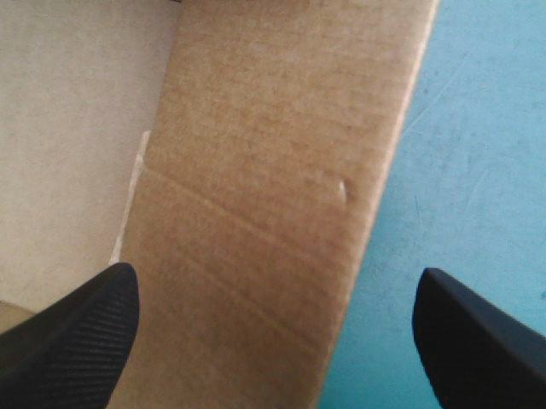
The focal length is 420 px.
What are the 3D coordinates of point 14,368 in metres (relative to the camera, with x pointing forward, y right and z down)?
(0.069, -0.042, 0.030)

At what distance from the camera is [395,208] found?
21.0cm

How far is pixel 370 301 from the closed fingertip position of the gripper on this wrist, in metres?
0.108

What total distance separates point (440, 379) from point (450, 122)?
134 mm

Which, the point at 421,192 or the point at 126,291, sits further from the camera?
the point at 421,192

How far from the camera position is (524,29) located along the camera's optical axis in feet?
0.649

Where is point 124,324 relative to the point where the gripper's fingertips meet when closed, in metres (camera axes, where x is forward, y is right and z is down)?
(-0.011, -0.040, 0.005)

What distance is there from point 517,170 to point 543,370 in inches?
6.09

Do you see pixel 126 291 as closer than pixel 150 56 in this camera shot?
Yes

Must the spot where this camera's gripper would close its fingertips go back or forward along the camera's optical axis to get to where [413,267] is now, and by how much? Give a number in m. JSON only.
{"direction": "forward", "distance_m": 0.089}

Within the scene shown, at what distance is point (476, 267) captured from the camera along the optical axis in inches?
8.22

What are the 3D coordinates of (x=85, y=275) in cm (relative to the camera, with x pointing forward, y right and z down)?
(21.5, -9.4, 4.6)

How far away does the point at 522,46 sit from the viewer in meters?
0.199

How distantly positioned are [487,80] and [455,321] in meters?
0.144

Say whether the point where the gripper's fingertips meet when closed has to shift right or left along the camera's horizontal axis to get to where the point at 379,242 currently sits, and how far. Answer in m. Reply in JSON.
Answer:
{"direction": "right", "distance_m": 0.053}

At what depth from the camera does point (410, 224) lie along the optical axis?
210 millimetres

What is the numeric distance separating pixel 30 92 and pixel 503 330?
21.7cm

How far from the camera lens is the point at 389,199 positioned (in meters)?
0.210

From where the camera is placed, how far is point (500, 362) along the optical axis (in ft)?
0.264

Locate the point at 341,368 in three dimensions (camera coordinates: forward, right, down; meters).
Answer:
(0.219, 0.036, 0.095)

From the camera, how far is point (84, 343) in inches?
3.59

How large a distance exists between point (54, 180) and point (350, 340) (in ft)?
0.556

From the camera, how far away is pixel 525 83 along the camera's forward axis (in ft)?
0.655

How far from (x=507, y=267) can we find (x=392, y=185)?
68mm

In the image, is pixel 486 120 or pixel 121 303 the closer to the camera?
pixel 121 303
